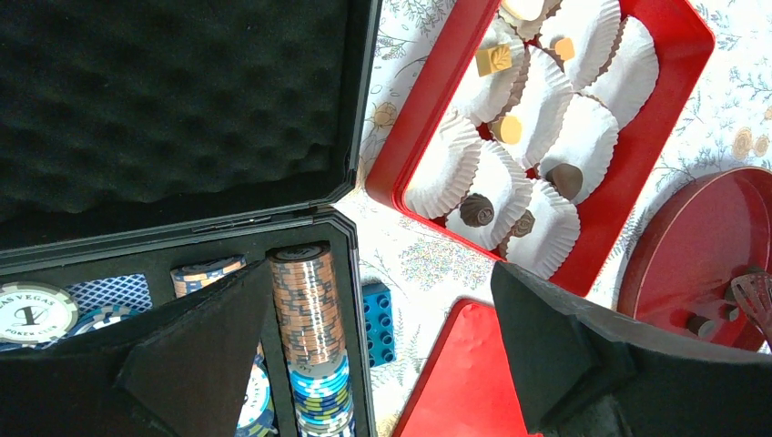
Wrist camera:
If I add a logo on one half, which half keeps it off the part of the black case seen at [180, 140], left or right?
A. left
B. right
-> B. right
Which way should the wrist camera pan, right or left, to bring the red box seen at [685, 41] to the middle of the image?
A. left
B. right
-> B. right
